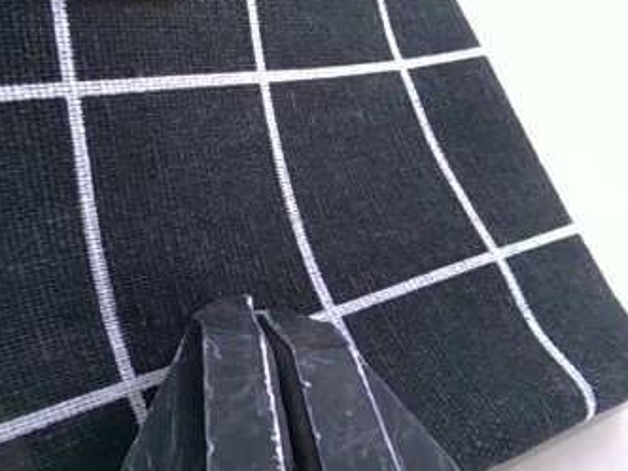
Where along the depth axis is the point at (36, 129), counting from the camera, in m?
0.095 meters.
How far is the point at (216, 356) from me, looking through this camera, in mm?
75 millimeters.
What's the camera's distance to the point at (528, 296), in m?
0.149 meters.
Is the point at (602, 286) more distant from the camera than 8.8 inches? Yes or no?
No.
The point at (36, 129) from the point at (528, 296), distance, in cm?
9.7 centimeters.
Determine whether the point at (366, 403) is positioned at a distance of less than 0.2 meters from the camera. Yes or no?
Yes.
